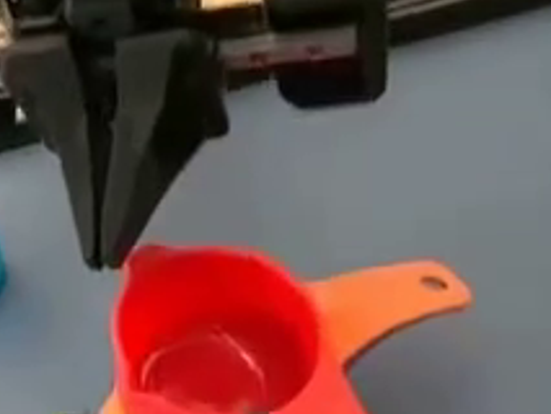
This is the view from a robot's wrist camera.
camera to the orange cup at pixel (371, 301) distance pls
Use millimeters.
328 millimeters

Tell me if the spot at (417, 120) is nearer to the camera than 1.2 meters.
yep

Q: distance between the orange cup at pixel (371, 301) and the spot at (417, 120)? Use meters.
0.194 meters

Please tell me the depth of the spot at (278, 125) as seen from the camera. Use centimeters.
52.7 centimeters

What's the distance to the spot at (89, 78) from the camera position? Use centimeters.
29.6 centimeters

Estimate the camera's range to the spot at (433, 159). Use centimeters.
47.0 centimeters

